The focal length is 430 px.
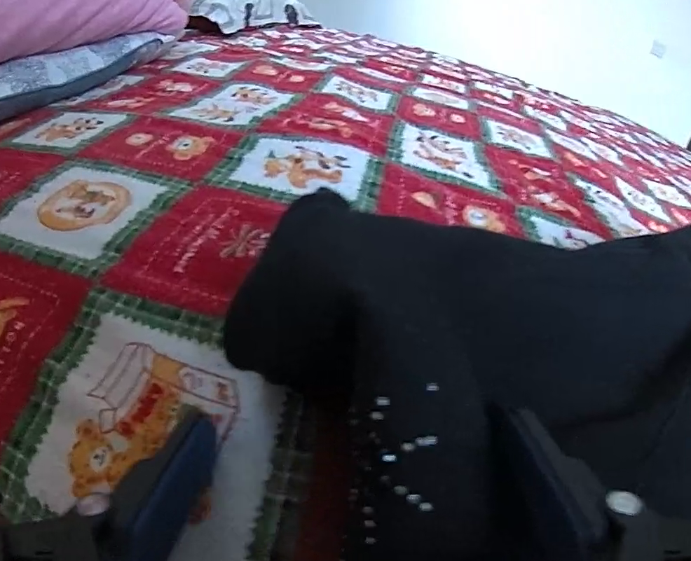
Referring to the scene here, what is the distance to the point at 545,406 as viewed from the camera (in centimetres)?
11.2

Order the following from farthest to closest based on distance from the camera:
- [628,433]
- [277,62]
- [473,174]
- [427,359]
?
[277,62] → [473,174] → [628,433] → [427,359]

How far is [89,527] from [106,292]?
11.1cm

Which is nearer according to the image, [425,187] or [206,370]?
[206,370]

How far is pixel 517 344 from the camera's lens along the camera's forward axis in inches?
4.72

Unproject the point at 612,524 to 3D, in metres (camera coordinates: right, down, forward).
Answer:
(0.048, 0.044, 0.057)

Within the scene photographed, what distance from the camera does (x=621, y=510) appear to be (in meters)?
0.058

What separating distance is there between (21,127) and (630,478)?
17.32 inches

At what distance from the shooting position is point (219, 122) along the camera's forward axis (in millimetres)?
312

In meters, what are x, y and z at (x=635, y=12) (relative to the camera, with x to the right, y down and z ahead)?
(1.553, -1.487, 1.582)

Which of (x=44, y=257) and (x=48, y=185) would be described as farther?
(x=48, y=185)

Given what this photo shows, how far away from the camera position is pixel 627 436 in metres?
0.110

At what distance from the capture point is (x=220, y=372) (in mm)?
132

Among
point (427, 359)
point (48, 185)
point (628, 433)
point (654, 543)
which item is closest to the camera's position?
point (654, 543)

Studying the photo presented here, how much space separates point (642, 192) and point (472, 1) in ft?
6.090

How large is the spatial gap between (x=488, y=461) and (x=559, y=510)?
0.022 m

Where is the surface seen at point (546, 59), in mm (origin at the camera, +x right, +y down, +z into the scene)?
(1061, -1194, 1888)

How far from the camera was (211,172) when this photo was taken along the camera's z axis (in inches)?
9.24

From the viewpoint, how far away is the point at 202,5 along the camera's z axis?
699 mm

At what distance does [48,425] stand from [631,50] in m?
2.669

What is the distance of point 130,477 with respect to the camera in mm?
74

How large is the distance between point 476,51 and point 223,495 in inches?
92.41
